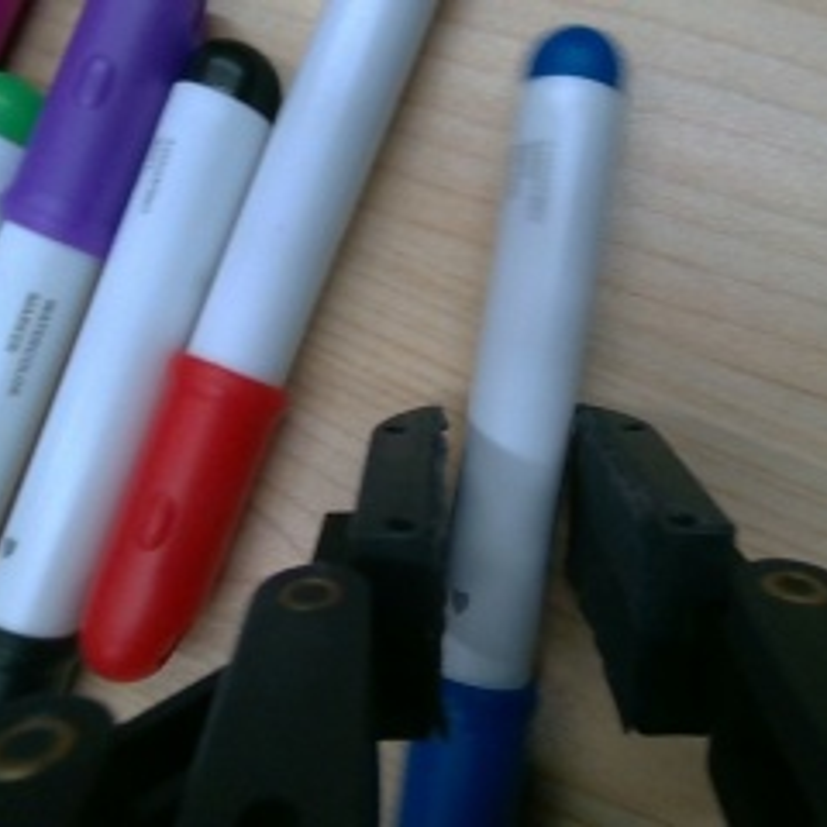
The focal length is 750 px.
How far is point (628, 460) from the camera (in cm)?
7.8
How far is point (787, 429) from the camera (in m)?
0.11
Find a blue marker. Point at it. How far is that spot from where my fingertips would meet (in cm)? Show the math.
Where the fingertips would meet: at (502, 457), depth ~ 11.2 cm
Blue marker: at (525, 394), depth ~ 8.3 cm
Forward = object depth - fingertip depth = 8.3 - 11.2 = -2.9 cm
Right of the fingertips ~ 0.0 cm
Down from the fingertips ~ -0.9 cm
Straight-line distance = sqrt(forward**2 + right**2 + down**2) = sqrt((-2.9)**2 + 0.0**2 + (-0.9)**2) = 3.0 cm
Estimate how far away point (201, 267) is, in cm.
10.7
